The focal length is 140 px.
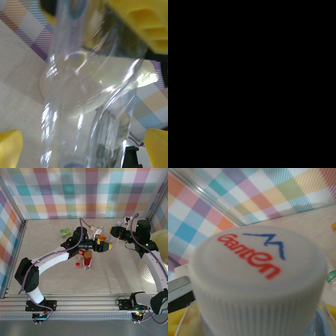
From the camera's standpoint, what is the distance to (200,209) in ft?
2.653

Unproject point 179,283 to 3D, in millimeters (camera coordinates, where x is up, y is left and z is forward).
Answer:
(-31, 71, 134)

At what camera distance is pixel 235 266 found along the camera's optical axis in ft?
0.174

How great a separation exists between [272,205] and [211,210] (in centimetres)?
39.3

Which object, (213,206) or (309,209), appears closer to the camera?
(309,209)

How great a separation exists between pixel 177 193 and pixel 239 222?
0.387 m

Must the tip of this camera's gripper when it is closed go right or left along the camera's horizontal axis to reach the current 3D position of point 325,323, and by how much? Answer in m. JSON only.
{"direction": "right", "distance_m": 0.028}

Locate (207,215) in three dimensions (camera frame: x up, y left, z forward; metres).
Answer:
(0.220, 0.268, 0.834)

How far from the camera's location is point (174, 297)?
124 millimetres

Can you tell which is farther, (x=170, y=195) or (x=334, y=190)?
(x=170, y=195)

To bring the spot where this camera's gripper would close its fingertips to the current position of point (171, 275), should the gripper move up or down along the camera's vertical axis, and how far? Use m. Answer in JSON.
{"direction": "down", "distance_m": 0.084}

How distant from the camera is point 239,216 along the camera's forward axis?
35.44 inches

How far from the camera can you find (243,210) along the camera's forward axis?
2.689ft

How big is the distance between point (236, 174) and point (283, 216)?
0.300 meters

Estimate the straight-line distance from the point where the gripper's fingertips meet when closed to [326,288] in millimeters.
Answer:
355

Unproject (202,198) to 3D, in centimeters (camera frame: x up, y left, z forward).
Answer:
(31.2, 28.8, 81.4)

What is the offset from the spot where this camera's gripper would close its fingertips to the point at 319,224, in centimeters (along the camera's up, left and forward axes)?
(13.8, -24.9, 41.1)

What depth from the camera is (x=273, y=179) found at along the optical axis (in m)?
0.529

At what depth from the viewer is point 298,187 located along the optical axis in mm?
509

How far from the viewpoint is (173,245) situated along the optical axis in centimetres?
72.7

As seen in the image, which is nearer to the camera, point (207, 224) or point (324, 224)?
point (324, 224)

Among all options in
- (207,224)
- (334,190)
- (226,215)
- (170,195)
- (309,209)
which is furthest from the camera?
(226,215)

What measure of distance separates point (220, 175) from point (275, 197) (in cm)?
27.2

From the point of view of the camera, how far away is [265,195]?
2.053 feet

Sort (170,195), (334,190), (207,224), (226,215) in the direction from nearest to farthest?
(334,190), (170,195), (207,224), (226,215)

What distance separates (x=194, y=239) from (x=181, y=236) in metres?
0.071

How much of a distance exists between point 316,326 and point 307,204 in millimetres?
592
